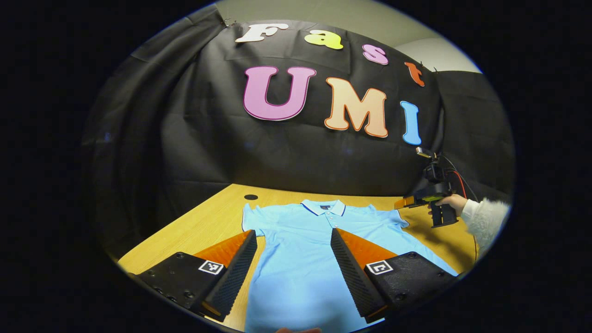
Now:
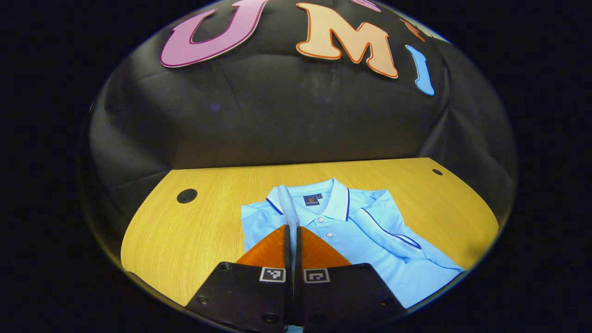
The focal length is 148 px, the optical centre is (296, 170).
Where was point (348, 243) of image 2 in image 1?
[341, 223]
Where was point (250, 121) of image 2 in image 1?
[295, 164]
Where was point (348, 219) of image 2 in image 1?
[343, 215]
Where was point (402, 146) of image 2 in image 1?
[391, 185]
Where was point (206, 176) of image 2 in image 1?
[262, 190]
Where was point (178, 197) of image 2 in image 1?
[245, 197]
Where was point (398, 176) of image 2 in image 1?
[384, 204]
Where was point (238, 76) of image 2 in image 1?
[293, 137]
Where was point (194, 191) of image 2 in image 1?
[255, 196]
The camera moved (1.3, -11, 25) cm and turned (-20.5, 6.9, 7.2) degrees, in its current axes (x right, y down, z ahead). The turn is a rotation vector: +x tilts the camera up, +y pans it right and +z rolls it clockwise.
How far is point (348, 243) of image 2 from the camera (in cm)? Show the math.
Same point in image 1: (341, 223)
Lens distortion: too large to triangulate
Estimated depth ~ 18.1 cm
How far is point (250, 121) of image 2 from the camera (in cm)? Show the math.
Same point in image 1: (295, 164)
Lens distortion: too large to triangulate
Estimated depth ~ 30.6 cm
